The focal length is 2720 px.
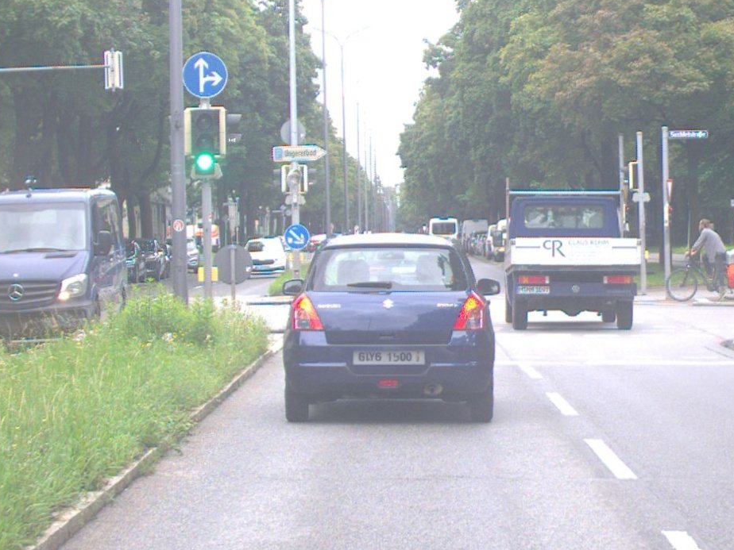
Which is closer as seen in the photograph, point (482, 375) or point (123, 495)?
point (123, 495)

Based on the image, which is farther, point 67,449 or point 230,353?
point 230,353

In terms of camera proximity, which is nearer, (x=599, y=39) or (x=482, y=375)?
(x=482, y=375)

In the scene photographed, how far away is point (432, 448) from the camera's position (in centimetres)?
1899

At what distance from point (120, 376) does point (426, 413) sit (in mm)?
3781

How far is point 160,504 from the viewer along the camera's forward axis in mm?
15085

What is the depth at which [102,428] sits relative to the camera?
15.4 meters

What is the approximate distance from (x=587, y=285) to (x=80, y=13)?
29848 mm

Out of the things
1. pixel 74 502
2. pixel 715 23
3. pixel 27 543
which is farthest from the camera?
pixel 715 23

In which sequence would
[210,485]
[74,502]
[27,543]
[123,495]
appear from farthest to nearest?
[210,485] → [123,495] → [74,502] → [27,543]

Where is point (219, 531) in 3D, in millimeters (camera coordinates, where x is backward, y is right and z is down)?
(-13802, -746, 1292)

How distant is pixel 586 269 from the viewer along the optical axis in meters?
41.5

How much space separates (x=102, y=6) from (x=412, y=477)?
53.2m

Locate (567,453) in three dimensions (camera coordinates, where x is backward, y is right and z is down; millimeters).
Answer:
(-18618, 1376, 1215)

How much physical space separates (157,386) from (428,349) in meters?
2.14

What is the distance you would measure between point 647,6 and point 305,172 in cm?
1118

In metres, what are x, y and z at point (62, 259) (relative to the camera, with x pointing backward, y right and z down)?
(-38.05, -4.25, -0.21)

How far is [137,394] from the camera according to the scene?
723 inches

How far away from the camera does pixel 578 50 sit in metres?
70.2

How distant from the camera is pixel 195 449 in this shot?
60.3 feet

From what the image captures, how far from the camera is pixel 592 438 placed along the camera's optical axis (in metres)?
19.9

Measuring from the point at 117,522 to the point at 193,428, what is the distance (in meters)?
4.57

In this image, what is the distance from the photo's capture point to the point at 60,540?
12.2m
